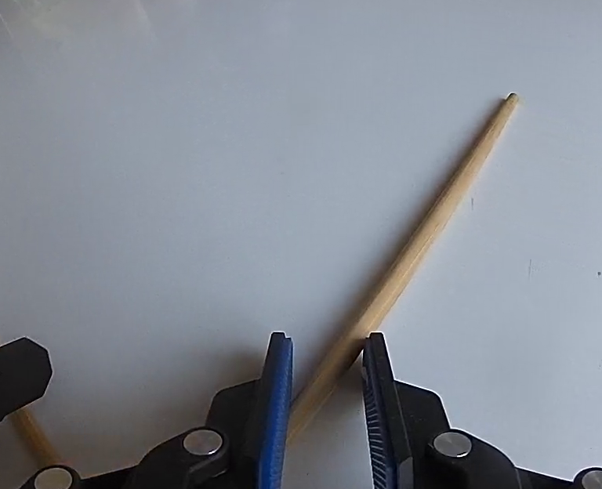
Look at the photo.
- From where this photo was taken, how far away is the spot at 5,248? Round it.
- 18 cm
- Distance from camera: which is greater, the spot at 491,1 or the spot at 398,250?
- the spot at 491,1
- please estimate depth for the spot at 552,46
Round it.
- 19 cm
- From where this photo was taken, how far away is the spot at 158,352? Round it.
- 14 cm
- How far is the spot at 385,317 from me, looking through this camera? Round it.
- 13 cm
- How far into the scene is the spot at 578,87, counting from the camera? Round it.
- 17 cm
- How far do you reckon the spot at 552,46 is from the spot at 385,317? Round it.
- 15 cm
